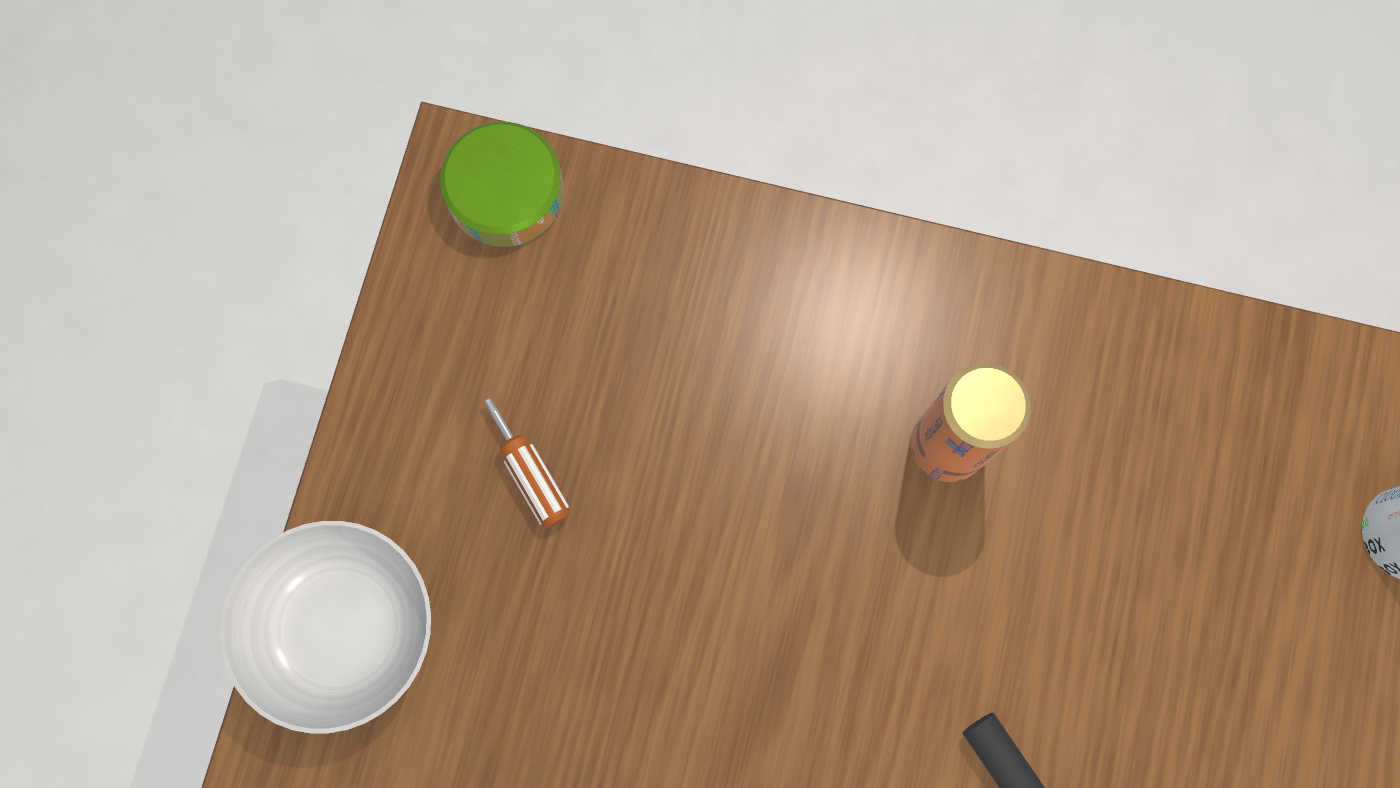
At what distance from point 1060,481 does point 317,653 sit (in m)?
0.521

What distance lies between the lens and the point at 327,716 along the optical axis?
875mm

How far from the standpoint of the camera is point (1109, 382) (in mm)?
951

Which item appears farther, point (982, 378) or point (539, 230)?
point (539, 230)

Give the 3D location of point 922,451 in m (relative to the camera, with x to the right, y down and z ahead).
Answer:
(0.149, 0.039, 0.901)

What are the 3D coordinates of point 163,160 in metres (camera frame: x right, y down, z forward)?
(-0.667, -0.290, 1.672)

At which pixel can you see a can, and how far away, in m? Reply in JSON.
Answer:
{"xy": [502, 184], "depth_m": 0.945}

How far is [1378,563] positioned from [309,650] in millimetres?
726

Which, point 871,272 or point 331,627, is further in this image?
point 871,272

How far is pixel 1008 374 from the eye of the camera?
814 millimetres

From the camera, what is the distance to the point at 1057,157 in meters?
1.680

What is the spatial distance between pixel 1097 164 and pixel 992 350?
0.818 m

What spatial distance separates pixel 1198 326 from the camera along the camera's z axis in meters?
0.961

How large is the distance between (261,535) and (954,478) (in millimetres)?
952

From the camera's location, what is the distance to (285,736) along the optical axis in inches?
35.18

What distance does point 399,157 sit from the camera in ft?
5.494

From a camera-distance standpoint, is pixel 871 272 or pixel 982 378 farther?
pixel 871 272

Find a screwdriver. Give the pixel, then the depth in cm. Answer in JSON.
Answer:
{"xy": [531, 475], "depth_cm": 91.2}

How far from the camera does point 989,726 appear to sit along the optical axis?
87.3 centimetres
